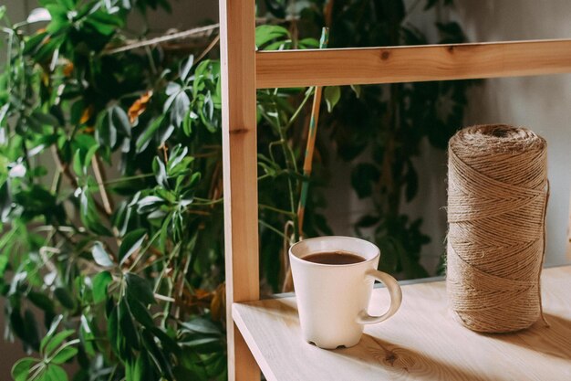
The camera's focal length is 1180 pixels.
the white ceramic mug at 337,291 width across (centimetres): 9.7
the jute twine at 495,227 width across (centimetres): 9.0
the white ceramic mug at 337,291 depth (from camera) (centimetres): 108.7
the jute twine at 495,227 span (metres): 0.196
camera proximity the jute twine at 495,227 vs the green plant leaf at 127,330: jute twine
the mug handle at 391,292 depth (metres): 1.105
